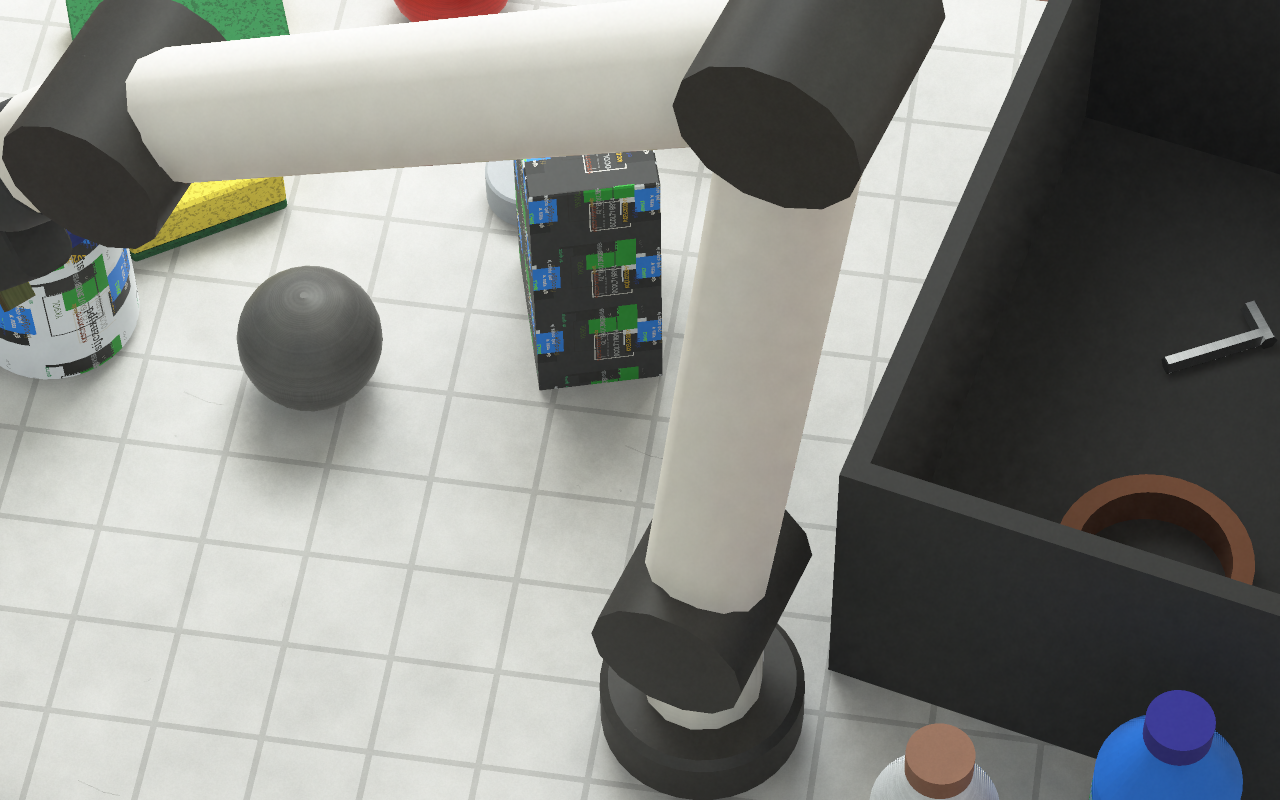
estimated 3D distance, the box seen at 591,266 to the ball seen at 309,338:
0.14 m
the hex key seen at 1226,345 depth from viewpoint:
1.91 m
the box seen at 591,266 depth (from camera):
1.84 m
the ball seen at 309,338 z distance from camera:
1.86 m
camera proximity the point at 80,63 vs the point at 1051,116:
the point at 80,63
